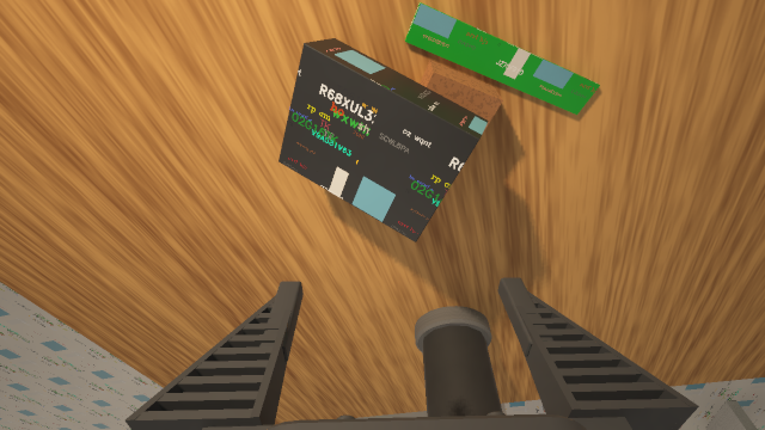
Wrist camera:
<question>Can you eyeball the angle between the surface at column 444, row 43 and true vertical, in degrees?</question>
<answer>90 deg</answer>
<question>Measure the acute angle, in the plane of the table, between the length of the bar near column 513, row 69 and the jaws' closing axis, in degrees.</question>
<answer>21 deg</answer>
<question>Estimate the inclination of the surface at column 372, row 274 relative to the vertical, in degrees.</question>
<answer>90 deg</answer>
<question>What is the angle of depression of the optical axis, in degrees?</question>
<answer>50 deg</answer>
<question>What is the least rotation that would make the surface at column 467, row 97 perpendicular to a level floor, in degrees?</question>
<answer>90 deg</answer>
